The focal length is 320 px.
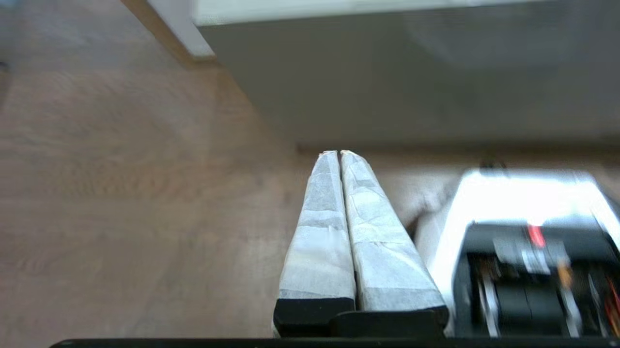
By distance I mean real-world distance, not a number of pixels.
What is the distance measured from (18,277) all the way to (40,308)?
0.476 feet

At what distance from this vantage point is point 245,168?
103.1 cm

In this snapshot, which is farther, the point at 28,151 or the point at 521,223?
the point at 28,151

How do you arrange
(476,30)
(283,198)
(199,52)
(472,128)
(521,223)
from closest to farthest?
1. (476,30)
2. (521,223)
3. (472,128)
4. (283,198)
5. (199,52)

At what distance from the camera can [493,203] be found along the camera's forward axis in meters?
0.650

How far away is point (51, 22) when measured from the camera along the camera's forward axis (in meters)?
1.363

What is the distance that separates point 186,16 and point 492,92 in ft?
2.824

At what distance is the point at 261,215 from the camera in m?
0.985

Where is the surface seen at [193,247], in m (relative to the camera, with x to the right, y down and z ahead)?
(-0.369, 0.215, 0.994)

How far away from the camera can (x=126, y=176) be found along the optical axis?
1101 mm

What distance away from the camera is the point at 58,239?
3.535 feet

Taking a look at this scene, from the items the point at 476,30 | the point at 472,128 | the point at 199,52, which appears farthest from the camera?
the point at 199,52

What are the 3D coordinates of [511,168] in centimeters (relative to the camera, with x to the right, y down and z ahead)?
(58.4, -3.3, 90.6)

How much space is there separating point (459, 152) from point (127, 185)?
3.597 ft

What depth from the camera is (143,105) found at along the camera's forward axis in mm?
1161

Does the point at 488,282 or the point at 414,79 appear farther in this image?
the point at 488,282

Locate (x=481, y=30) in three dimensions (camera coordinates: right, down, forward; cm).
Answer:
(23.7, -20.7, 43.0)

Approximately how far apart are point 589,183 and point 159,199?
115.3 centimetres

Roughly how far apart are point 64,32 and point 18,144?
51.3cm

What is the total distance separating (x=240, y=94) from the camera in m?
1.102

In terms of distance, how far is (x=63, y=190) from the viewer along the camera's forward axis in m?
1.134

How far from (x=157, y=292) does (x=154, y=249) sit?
0.435ft

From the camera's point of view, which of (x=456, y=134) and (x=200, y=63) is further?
(x=200, y=63)
